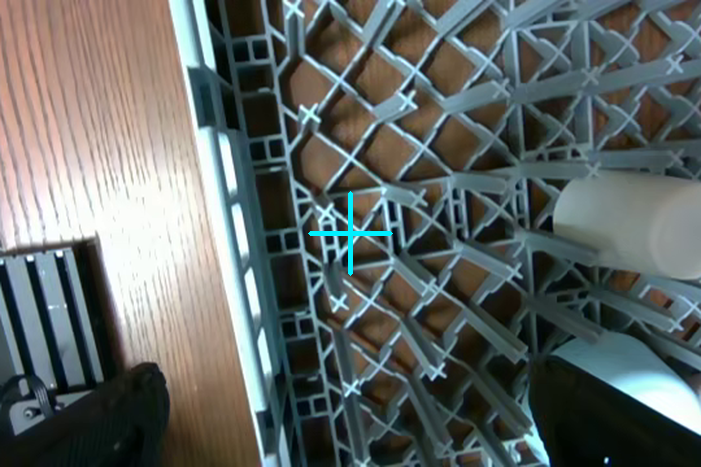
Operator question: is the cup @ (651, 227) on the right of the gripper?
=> yes
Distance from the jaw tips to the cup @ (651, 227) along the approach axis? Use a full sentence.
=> In the gripper's forward direction, the gap from the tips to the cup @ (651, 227) measures 14.9 cm.
